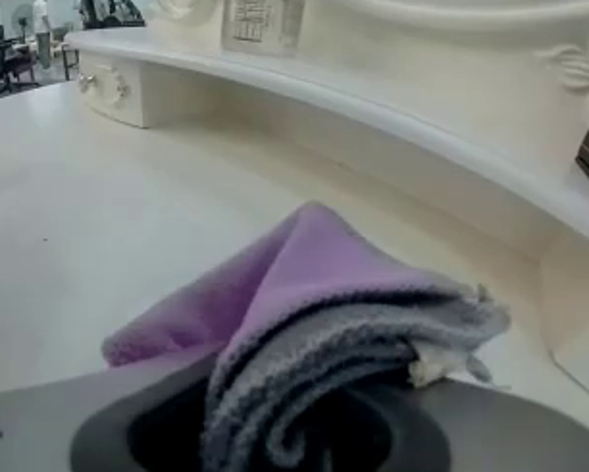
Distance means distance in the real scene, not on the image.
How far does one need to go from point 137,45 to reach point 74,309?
0.732ft

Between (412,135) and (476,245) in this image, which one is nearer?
(412,135)

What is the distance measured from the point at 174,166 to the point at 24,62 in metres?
3.82

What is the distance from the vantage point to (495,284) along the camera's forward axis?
0.615 feet

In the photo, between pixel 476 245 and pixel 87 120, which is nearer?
pixel 476 245

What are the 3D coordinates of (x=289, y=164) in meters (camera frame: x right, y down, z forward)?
(-0.004, -0.065, 0.259)

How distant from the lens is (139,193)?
0.627 ft

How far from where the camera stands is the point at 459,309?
0.07 meters

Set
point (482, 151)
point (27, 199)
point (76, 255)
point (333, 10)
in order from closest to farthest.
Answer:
point (482, 151)
point (76, 255)
point (27, 199)
point (333, 10)

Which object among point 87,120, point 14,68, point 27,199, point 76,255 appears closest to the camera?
point 76,255

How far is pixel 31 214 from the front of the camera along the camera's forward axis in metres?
0.15

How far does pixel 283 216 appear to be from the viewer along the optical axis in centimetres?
20.2

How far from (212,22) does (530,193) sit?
34.5 centimetres

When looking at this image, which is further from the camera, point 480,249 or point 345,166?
point 345,166

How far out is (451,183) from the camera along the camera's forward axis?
22.4cm

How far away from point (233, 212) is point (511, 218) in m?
0.22

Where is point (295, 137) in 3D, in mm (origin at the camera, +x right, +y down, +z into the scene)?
(2, -103, 293)

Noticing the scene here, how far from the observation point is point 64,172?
0.19m

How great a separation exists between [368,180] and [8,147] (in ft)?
1.18

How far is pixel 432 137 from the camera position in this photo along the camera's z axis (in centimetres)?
12.7

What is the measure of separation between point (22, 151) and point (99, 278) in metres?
0.20

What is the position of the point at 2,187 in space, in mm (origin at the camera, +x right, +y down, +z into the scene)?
(-229, -32, 162)

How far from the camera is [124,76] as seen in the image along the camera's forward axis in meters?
0.23
